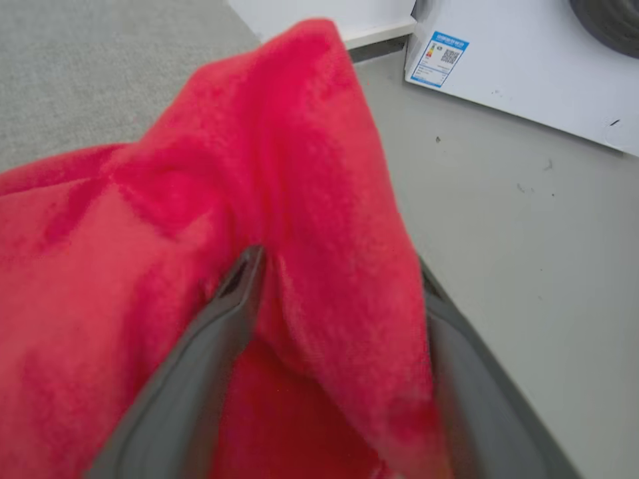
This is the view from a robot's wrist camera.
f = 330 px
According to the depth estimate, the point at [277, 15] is 499 mm from the camera.
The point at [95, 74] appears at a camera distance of 156 mm.
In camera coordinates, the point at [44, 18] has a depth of 170 mm.
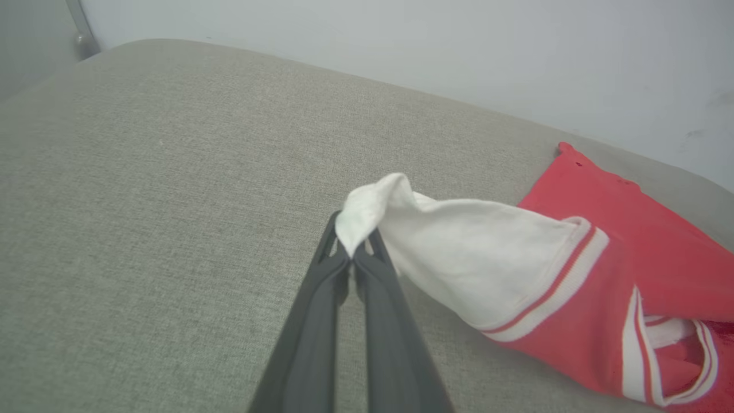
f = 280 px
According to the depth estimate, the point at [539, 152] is 357 mm from the camera.
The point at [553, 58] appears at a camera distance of 544 mm.
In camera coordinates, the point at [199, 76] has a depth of 329 mm.
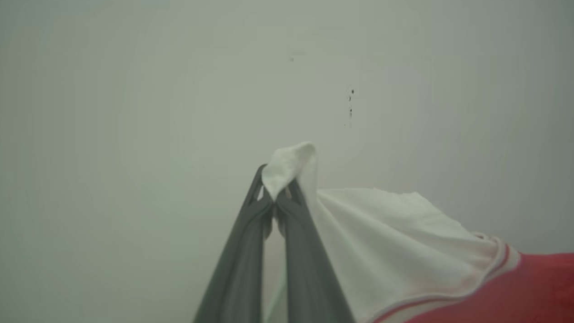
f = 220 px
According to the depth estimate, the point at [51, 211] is 287 mm from the camera.
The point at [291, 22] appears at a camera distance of 349 mm.
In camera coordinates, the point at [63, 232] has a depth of 289 mm.
